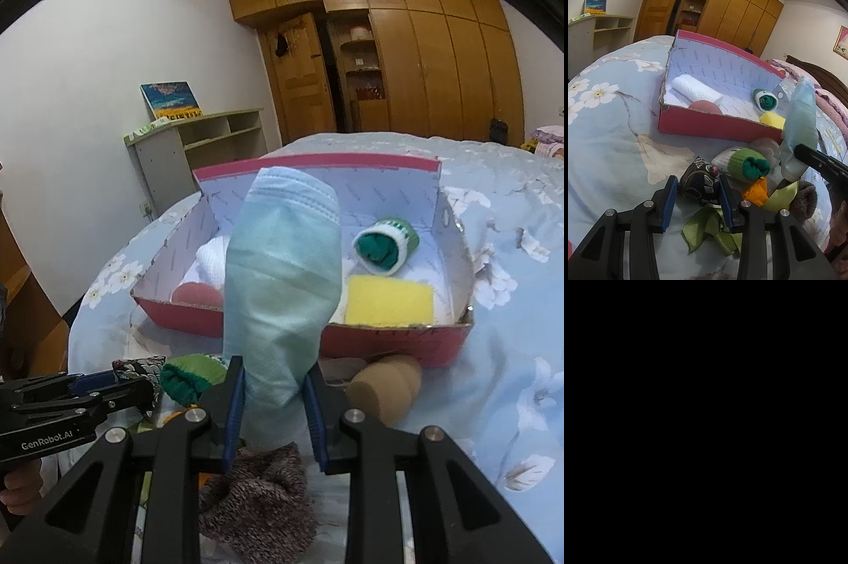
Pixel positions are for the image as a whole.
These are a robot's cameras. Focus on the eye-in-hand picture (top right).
Query: the yellow sponge seen at (771, 120) or the green ribbon seen at (713, 232) nearer to camera
Result: The green ribbon is in front.
Query: distance the white knit roll seen at (696, 90) and the dark patterned pouch seen at (700, 185)
Result: The distance is about 147 mm.
Query: From the camera, how far is the orange cloth seen at (756, 191)?
Result: I'd estimate 124 mm.
Query: The white knit roll seen at (696, 90) or the dark patterned pouch seen at (700, 185): which one is farther away from the camera?
Result: The farther one is the white knit roll.
Query: How far is the green-and-white rolled sock seen at (766, 100) from the orange cloth seen at (756, 191)?
Result: The distance is about 199 mm.
Query: Estimate the true distance between the yellow sponge seen at (771, 120) and the floral bedspread seen at (601, 134).
Result: About 269 mm, straight-line.
Query: For this image, determine the depth of the floral bedspread seen at (601, 134).
Result: The depth is 116 mm.
Query: depth from camera for point (618, 67)
Result: Somewhere near 194 mm.
